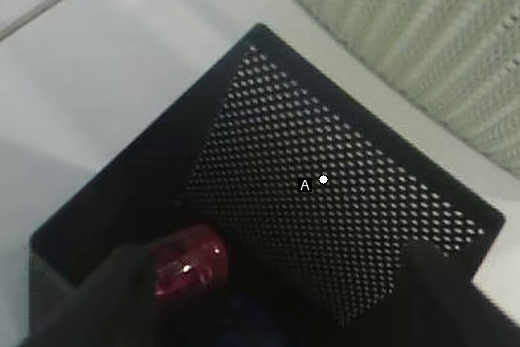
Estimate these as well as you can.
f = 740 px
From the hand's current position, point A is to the right.
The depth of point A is 7.5 in.
